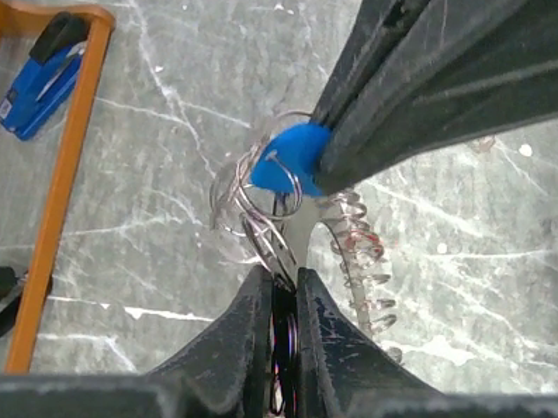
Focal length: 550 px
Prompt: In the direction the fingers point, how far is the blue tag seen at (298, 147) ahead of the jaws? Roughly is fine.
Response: approx. 0.02m

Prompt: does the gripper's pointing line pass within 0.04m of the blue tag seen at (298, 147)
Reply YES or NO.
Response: YES

